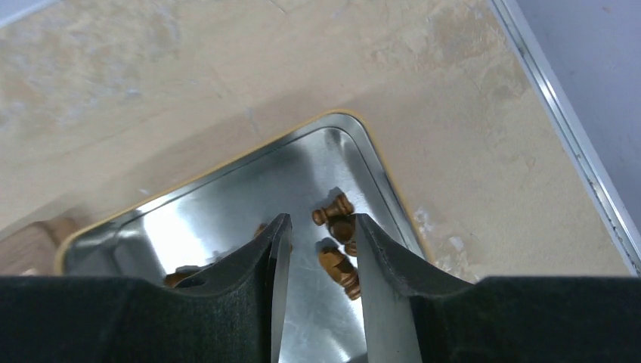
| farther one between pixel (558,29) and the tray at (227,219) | pixel (558,29) |
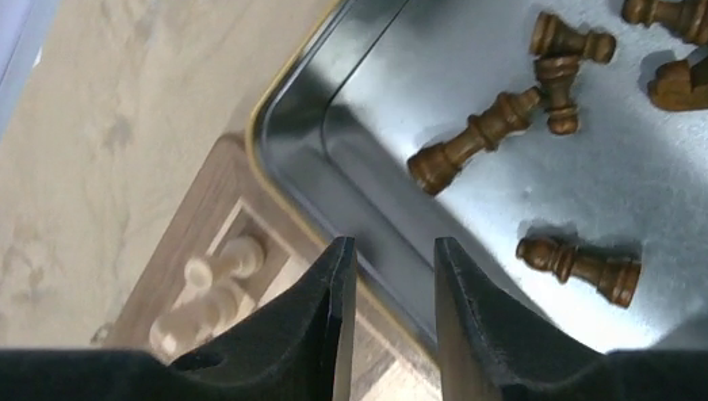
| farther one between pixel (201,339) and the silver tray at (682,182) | pixel (201,339) |
